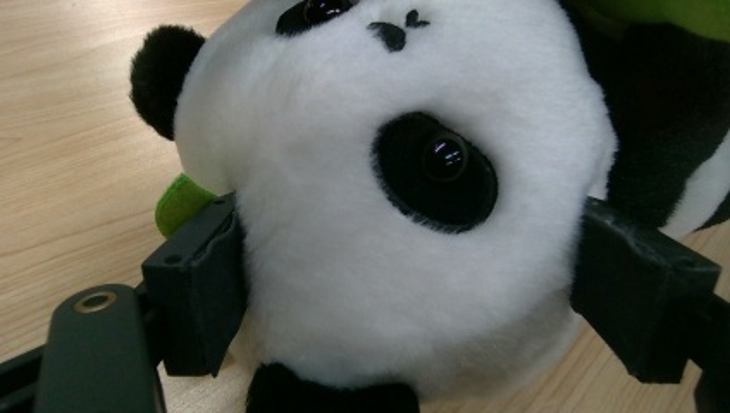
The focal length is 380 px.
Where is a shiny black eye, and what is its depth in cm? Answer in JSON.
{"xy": [436, 176], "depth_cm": 6.8}
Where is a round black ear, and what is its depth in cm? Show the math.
Location: (162, 59)
Edge pixels: (146, 121), (176, 26)
Size in the image = sqrt((176 - 146)^2 + (121 - 26)^2) = 100 px
Actual size: about 3.1 cm
Depth = focal length * actual size / size in the image = 380 * 3.1 / 100 = 11.8 cm
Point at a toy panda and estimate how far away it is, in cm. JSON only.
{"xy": [398, 124], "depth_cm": 6.9}
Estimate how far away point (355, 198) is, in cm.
7.2
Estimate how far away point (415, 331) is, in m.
0.072
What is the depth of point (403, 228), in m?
0.073
